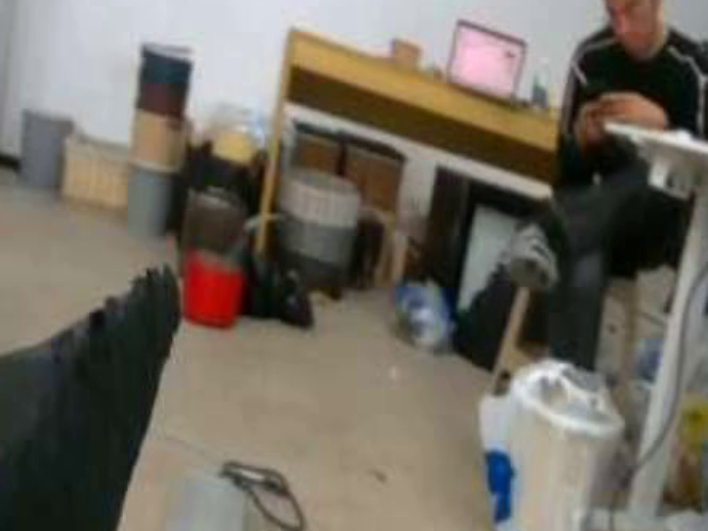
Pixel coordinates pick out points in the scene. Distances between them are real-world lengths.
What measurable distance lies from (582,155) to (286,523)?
1348 millimetres

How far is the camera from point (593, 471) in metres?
1.55

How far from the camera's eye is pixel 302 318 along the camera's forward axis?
108.16 inches

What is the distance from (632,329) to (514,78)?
1097 mm

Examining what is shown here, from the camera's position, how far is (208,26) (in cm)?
394.5

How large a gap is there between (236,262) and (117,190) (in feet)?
4.04

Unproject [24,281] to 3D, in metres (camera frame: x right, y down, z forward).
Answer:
(-0.982, 0.040, 2.455)

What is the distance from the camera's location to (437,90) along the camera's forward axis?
10.173ft

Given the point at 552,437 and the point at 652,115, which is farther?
the point at 652,115

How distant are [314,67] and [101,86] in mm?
1411

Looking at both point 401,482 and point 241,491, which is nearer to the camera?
point 241,491

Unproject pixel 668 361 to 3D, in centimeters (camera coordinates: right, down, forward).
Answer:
(78.7, 17.9, 185.2)

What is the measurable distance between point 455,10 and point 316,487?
279.1cm

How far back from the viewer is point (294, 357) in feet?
8.05

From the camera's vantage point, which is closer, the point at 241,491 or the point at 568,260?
the point at 241,491

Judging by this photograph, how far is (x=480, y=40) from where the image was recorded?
10.434ft

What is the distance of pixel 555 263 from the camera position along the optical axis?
207.3 cm

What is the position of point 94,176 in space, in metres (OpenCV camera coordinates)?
(-1.130, -0.292, 3.586)

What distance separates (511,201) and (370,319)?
710 mm

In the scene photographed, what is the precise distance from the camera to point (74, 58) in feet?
12.80

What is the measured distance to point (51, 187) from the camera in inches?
147.03
